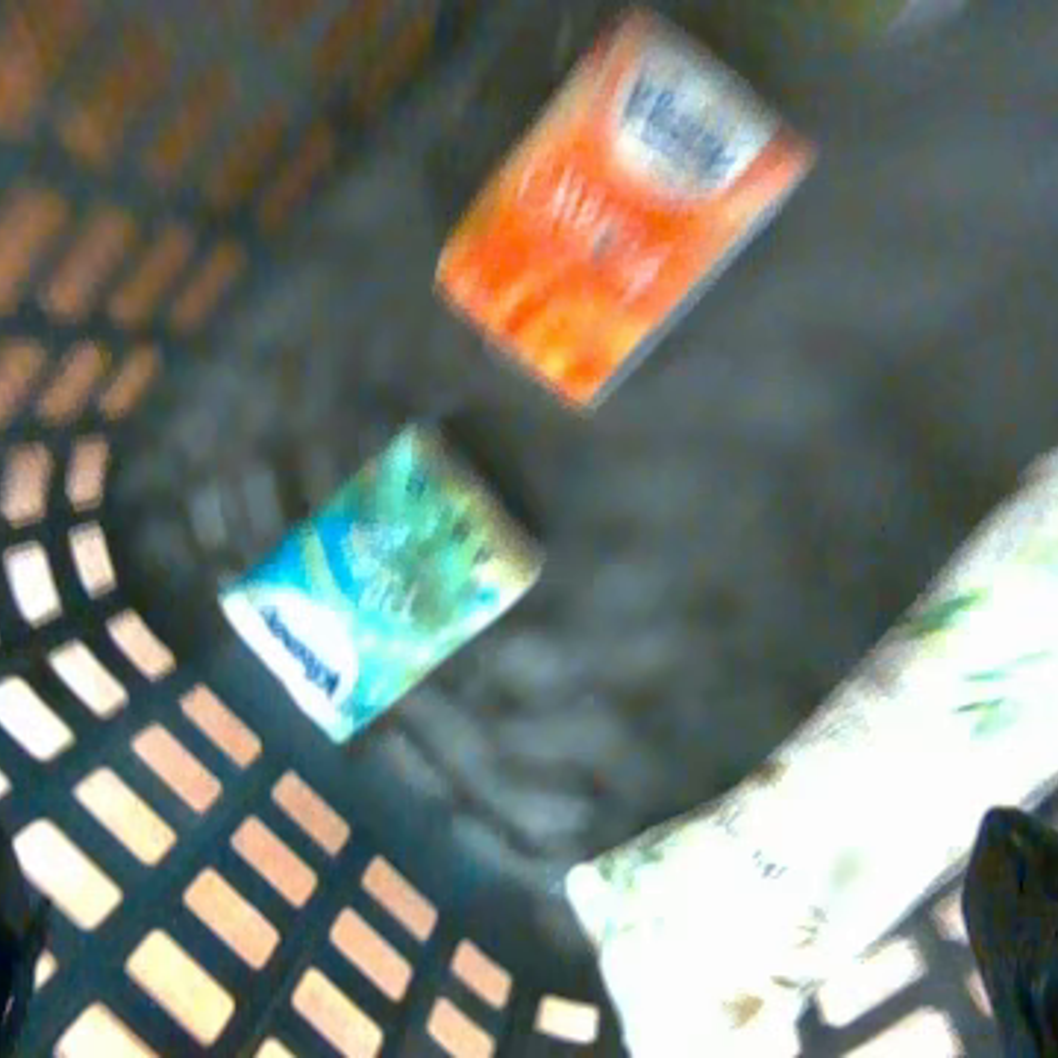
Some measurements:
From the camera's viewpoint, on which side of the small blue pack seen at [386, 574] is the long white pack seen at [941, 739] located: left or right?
right
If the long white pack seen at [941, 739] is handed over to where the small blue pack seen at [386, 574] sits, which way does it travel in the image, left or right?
left
